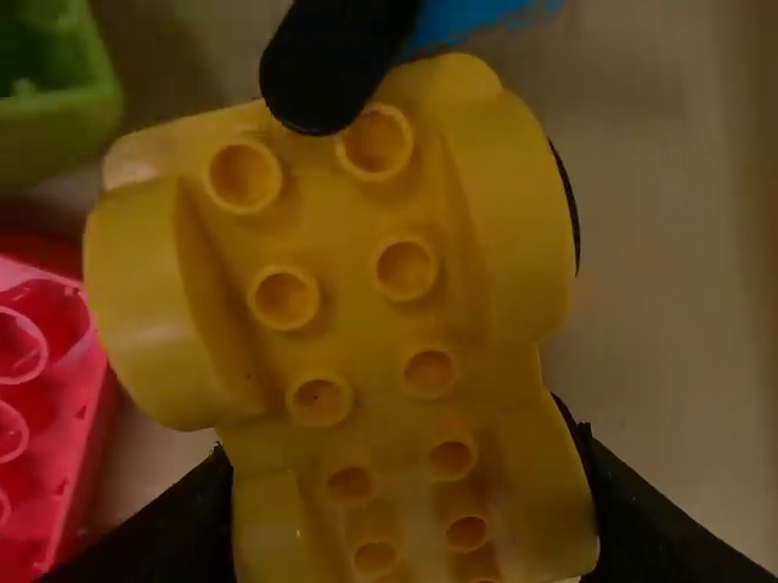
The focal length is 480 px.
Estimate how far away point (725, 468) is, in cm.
11.9
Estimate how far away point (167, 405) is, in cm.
5.6
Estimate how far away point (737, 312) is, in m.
0.103
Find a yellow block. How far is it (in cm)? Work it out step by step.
Position in the image: (353, 279)
Edge pixels: (105, 348), (566, 313)
Span in pixels = √((566 - 105)² + (348 - 313)²) = 462 px
Real span ≈ 5.7 cm
Depth = focal length × real span / span in pixels = 480 × 5.7 / 462 = 5.9 cm
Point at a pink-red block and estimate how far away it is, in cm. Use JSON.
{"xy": [43, 401], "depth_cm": 8.4}
